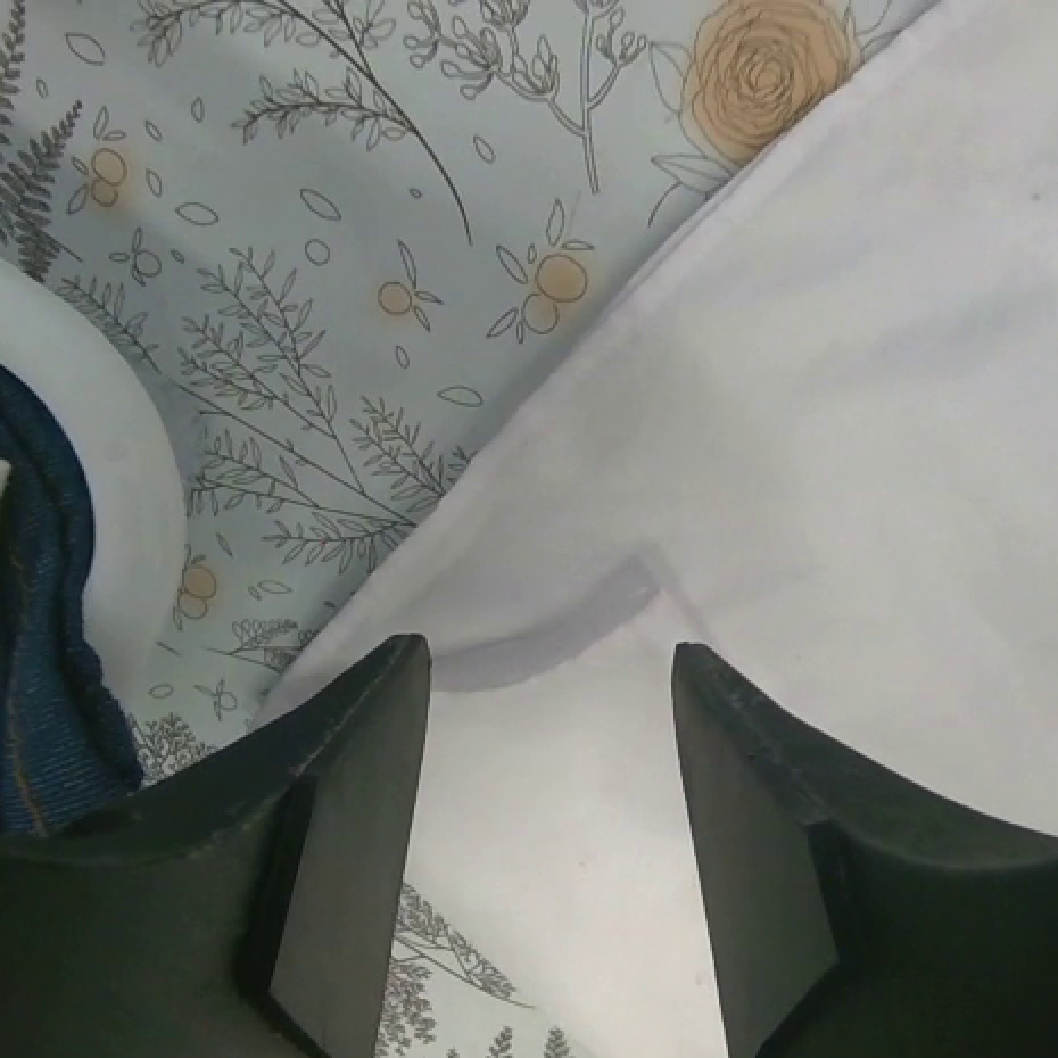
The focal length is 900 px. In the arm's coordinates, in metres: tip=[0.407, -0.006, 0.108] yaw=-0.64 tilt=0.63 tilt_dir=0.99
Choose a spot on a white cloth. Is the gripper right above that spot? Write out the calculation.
White cloth: at (933, 437)
Going straight down, the gripper lands at: (565, 543)
Gap right in the image ≈ 0.093 m
Gap up in the image ≈ 0.028 m
Image right, in the arm's axes = (cos(yaw), sin(yaw)) = (cos(-0.64), sin(-0.64)) = (0.802, -0.597)
Image up, in the arm's axes = (-sin(yaw), cos(yaw)) = (0.597, 0.802)
Move = gap right * image right + gap up * image up = 0.093 * (0.802, -0.597) + 0.028 * (0.597, 0.802) = (0.091, -0.033) m
Target = tip + move = (0.407, -0.006) + (0.091, -0.033) = (0.498, -0.039) m
Length of the move = sqrt(0.091^2 + (-0.033)^2) = 0.097 m
Lined up (within 0.02 m)? 0.097 >= 0.02, so no
